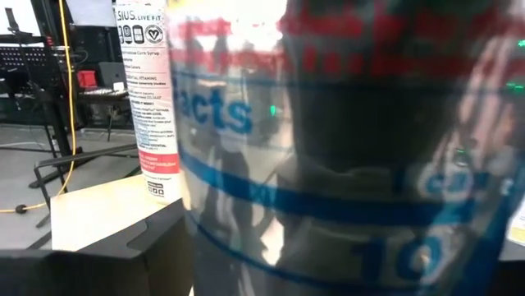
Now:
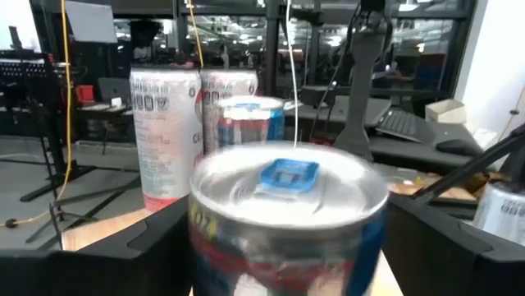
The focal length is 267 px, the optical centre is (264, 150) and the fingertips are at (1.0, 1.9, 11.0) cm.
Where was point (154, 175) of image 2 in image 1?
[149, 124]
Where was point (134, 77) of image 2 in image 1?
[120, 4]
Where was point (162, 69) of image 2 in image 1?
out of view
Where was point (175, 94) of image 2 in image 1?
[168, 20]
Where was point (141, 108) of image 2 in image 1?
[129, 42]
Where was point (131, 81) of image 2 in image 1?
[117, 10]
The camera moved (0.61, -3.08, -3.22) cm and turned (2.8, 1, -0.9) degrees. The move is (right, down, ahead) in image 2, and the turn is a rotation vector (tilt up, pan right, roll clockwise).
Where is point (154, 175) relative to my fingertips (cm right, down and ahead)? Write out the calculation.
Same point in image 1: (149, 124)
Lens distortion: small
Corrected for the turn = (149, 124) rotated by (-2.8, -1, 0.9) degrees = (144, 135)
Disparity in y = 135 - 175 = -40 px
Pixels from centre = 135 - 150 = -15 px
Depth = (focal length * move down - pixels from centre * move ahead) / disparity = (267 * (-3.08) - (-15) * (-3.22)) / (-40) = (-822.36 - 48.3) / (-40) = -870.66 / (-40) = 21.8 cm
Right of the camera = (x - centre x) * depth / focal length = (154 - 264) * 21.8 / 267 = -9.0 cm
Down from the camera = (y - centre y) * depth / focal length = (175 - 150) * 21.8 / 267 = 2.0 cm
From the fingertips = (right, down, depth) - fingertips = (-9.0, 2.0, 21.8) - (1.0, 1.9, 11.0) = (-10.0, 0.1, 10.8) cm
If I closed now, would that point be between the fingertips? no
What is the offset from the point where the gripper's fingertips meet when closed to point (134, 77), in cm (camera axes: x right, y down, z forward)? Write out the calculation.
Same point in image 1: (120, 4)
Lens distortion: small
Corrected for the turn = (120, 4) rotated by (-2.8, -1, 0.9) degrees = (120, 17)
Disparity in y = 17 - 77 = -60 px
Pixels from centre = 17 - 150 = -133 px
Depth = (focal length * move down - pixels from centre * move ahead) / disparity = (267 * (-3.08) - (-133) * (-3.22)) / (-60) = (-822.36 - 428.26) / (-60) = -1250.62 / (-60) = 20.8 cm
Right of the camera = (x - centre x) * depth / focal length = (134 - 264) * 20.8 / 267 = -10.1 cm
Down from the camera = (y - centre y) * depth / focal length = (77 - 150) * 20.8 / 267 = -5.7 cm
From the fingertips = (right, down, depth) - fingertips = (-10.1, -5.7, 20.8) - (1.0, 1.9, 11.0) = (-11.1, -7.6, 9.8) cm
If I closed now, would that point be between the fingertips? no
